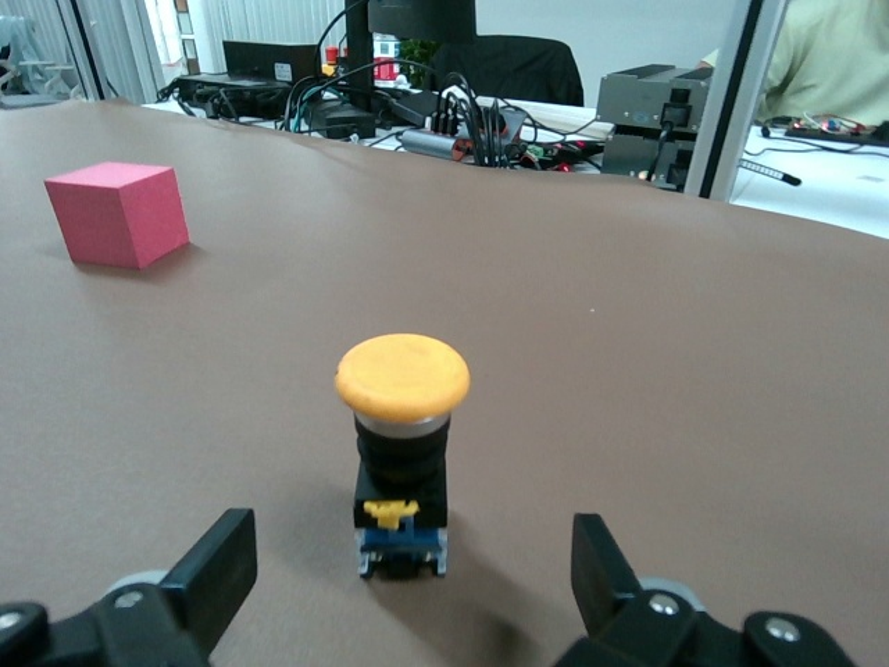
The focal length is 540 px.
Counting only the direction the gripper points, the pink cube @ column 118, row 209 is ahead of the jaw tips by 0.21 metres.
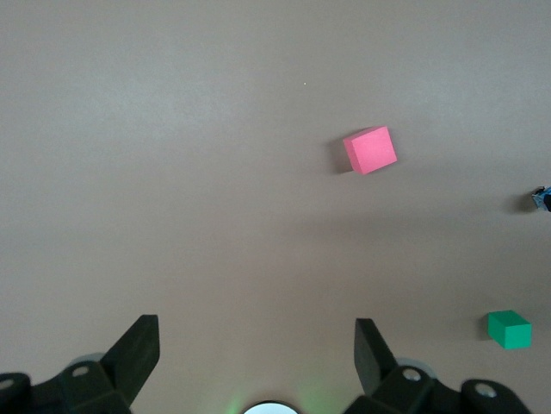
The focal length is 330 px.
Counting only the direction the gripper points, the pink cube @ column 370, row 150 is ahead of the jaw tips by 0.38 metres.
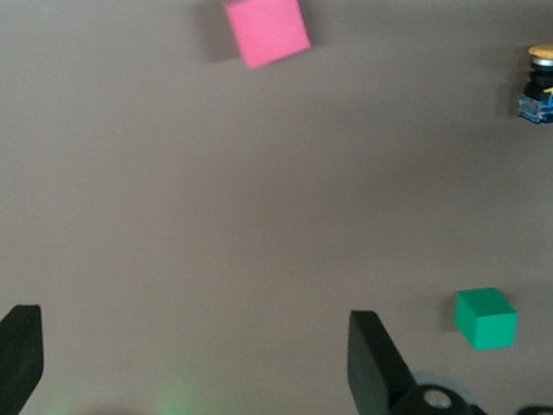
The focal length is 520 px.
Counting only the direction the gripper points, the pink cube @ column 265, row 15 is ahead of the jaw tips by 0.31 metres.
